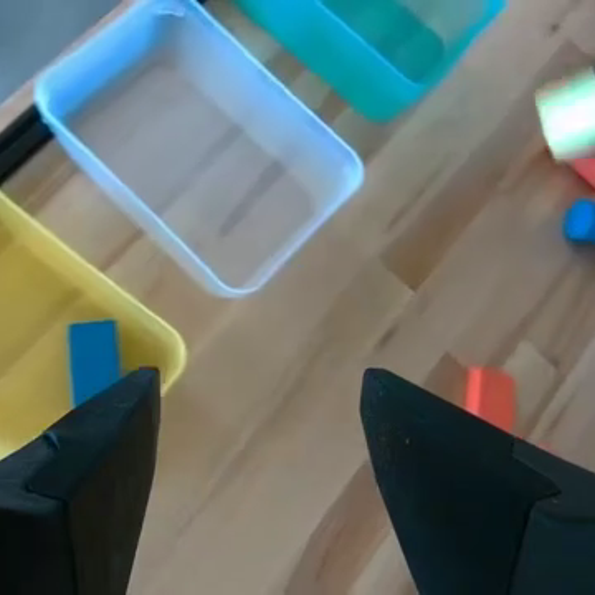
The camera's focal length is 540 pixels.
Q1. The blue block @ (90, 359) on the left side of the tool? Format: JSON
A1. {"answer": true}

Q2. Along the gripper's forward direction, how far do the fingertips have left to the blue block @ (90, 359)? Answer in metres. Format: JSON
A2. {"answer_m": 0.201}

